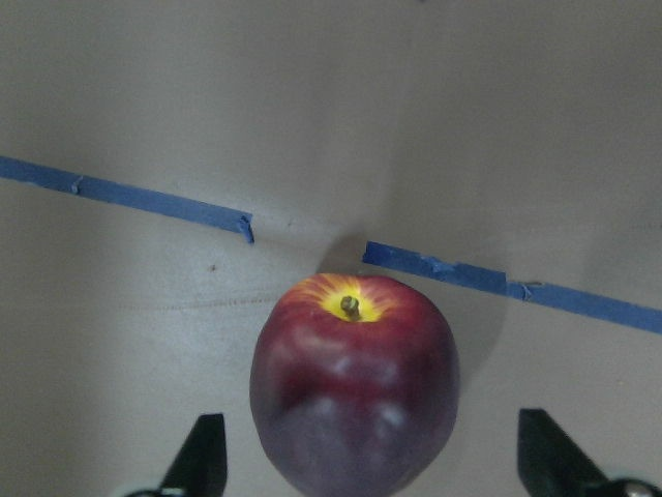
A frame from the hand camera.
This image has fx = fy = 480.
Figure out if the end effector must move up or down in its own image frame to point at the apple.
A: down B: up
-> B: up
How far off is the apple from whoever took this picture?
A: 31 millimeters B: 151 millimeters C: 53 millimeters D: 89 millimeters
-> B: 151 millimeters
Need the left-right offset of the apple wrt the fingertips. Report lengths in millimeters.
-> 5 millimeters left.
